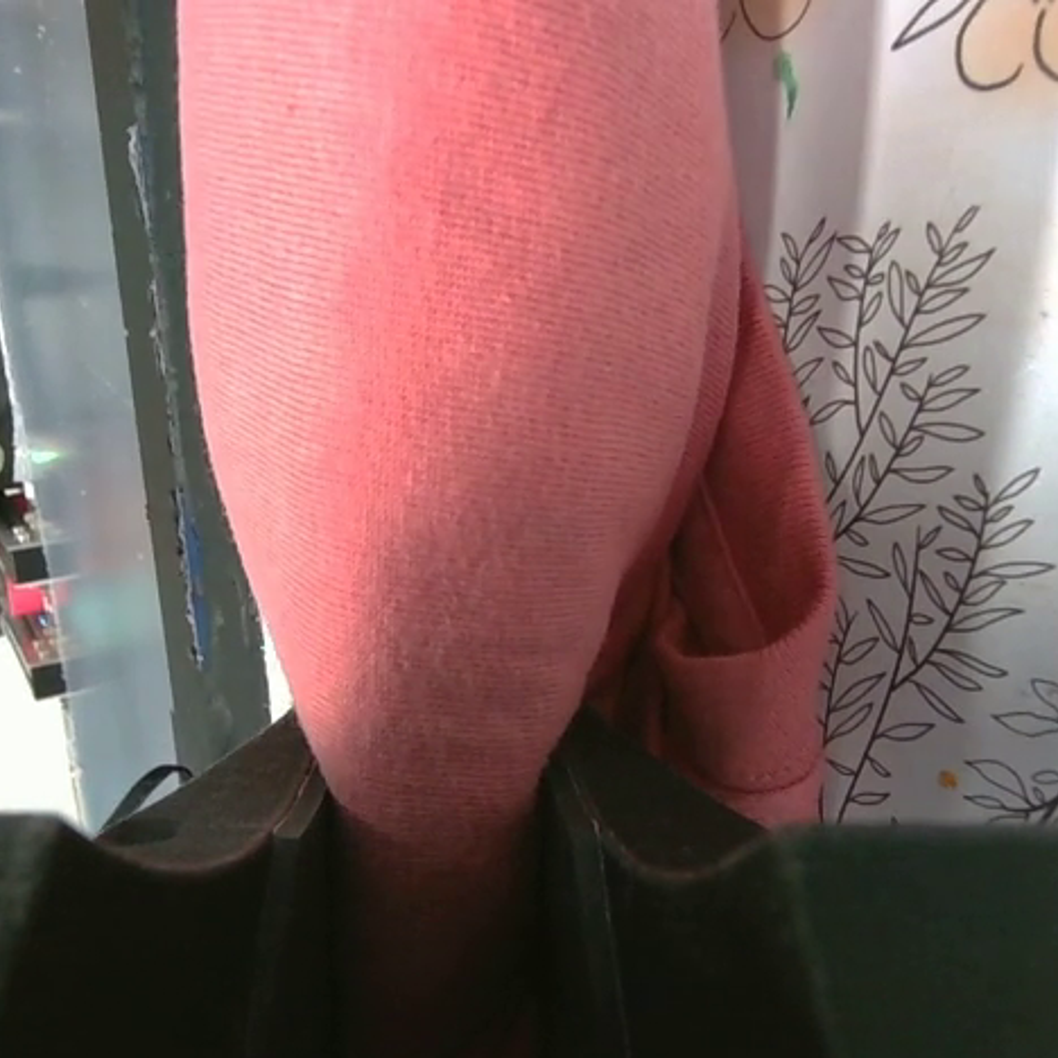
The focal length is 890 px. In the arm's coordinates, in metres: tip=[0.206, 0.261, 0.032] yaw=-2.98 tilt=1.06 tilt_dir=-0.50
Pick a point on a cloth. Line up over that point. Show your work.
Cloth: at (509, 435)
Going straight down, the gripper lands at: (558, 634)
Error right in the image ~ 0.052 m (measured parallel to the ground, though from here the point appears left of the landing spot)
Error up in the image ~ 0.049 m
Image right, in the arm's axes = (cos(yaw), sin(yaw)) = (cos(-2.98), sin(-2.98)) = (-0.987, -0.161)
Image up, in the arm's axes = (-sin(yaw), cos(yaw)) = (0.161, -0.987)
Move = error right * image right + error up * image up = 0.052 * (-0.987, -0.161) + 0.049 * (0.161, -0.987) = (-0.043, -0.057) m
Target = tip + move = (0.206, 0.261) + (-0.043, -0.057) = (0.163, 0.204) m
Distance to move = sqrt((-0.043)**2 + (-0.057)**2) = 0.071 m
Lined up before moving (within 0.02 m)? 0.071 >= 0.02, so no
